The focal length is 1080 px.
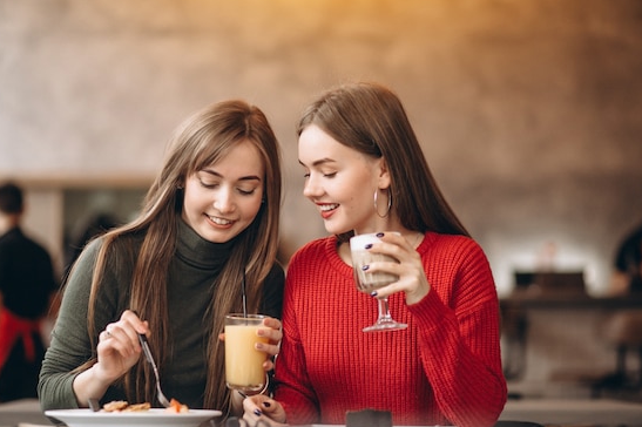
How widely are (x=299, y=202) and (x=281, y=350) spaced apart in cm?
632

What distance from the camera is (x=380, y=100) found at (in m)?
2.42

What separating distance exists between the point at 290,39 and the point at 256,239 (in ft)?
21.5

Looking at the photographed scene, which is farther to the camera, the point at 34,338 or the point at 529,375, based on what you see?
the point at 529,375

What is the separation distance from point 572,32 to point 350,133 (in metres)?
7.14

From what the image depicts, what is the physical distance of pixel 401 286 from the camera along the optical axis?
203 centimetres

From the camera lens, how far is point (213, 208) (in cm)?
245

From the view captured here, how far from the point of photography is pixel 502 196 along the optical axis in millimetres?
8931

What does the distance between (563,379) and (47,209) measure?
437 cm

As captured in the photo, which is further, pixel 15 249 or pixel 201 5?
pixel 201 5

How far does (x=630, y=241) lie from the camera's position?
26.2 feet

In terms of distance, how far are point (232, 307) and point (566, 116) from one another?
6.95 metres

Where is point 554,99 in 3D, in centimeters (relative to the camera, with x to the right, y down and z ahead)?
(195, -95, 905)

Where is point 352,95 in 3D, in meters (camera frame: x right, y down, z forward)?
(0.07, -0.26, 2.42)

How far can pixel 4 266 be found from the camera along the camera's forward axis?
18.9ft

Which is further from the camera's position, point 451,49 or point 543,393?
point 451,49

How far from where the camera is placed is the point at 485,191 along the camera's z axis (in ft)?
29.2

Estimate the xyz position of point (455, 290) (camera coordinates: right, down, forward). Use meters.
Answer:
(0.30, 0.17, 2.37)

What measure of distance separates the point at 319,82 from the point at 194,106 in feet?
3.47

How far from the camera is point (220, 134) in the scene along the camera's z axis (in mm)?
2450

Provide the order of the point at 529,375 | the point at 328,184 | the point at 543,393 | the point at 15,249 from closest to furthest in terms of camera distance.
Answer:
the point at 328,184
the point at 543,393
the point at 15,249
the point at 529,375

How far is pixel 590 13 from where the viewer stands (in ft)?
29.9

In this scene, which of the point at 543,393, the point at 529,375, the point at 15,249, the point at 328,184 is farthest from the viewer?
the point at 529,375
